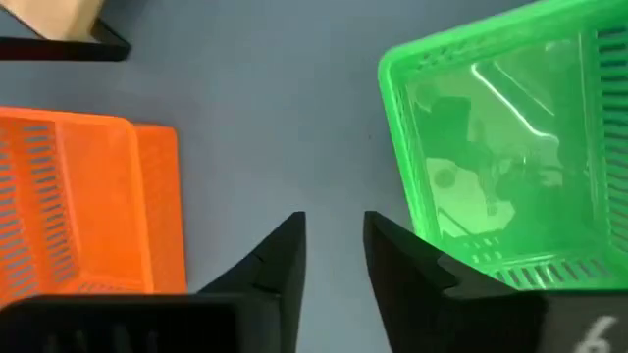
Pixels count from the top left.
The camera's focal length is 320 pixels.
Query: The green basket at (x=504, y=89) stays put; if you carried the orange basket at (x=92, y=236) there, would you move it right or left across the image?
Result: right
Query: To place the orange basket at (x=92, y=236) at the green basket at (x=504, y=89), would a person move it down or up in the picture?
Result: up
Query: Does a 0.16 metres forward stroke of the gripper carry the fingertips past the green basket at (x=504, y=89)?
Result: yes
